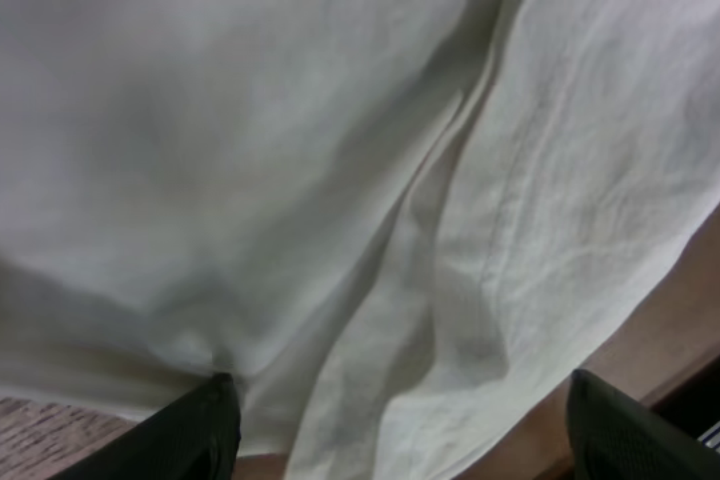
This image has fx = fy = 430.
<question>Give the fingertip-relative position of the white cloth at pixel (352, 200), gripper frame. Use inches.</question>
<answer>0.4 inches left / 1.5 inches up / 0.7 inches forward.</answer>
